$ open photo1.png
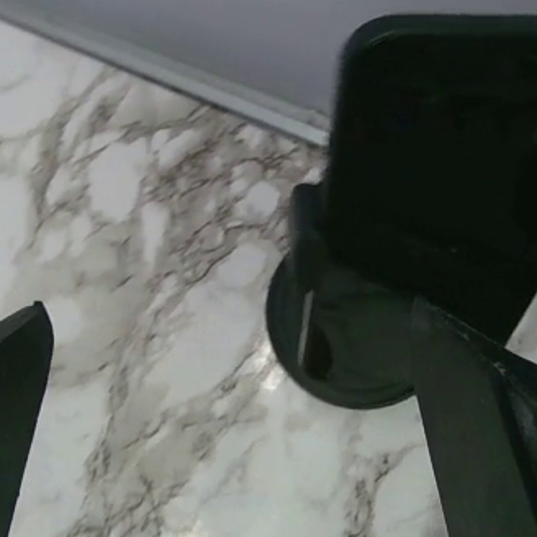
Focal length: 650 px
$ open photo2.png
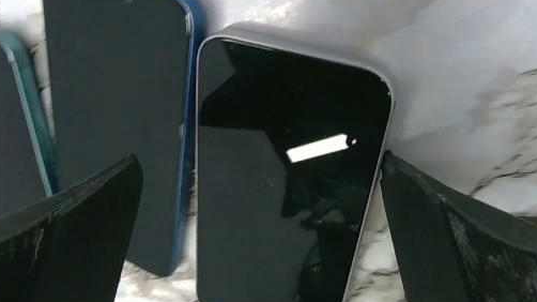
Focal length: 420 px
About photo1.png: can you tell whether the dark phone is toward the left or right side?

right

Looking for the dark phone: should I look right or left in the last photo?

left

